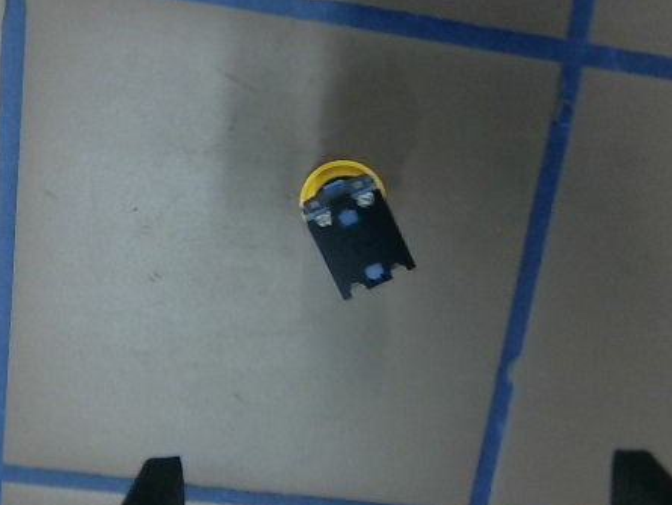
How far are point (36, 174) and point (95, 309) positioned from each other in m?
0.06

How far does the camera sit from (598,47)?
0.913ft

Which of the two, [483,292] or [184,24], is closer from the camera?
[184,24]

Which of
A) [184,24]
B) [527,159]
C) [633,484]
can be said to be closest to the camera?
[633,484]

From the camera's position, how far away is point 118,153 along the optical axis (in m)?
0.28

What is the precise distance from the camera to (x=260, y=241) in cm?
29.3

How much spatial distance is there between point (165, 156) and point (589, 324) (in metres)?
0.20

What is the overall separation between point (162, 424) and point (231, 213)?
10.1cm

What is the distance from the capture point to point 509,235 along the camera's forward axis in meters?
0.30

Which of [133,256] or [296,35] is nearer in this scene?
[296,35]

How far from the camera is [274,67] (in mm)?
271

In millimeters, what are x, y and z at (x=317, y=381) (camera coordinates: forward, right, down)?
(314, -8, 57)

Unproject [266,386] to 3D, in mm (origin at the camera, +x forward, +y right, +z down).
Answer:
(313, -31, 59)

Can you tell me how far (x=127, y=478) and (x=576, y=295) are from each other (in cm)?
21.7

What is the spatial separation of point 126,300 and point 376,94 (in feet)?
0.44

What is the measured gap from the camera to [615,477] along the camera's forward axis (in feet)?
0.48

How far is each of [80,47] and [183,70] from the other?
0.04m

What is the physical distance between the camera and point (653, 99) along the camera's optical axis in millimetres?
286

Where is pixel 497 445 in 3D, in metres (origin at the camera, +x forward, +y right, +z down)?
(0.330, 0.075, 0.089)

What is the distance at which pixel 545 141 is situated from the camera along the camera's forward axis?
0.29m

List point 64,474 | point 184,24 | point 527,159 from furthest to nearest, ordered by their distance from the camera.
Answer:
point 64,474, point 527,159, point 184,24

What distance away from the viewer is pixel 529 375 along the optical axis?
1.051 feet

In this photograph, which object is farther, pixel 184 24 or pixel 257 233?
pixel 257 233
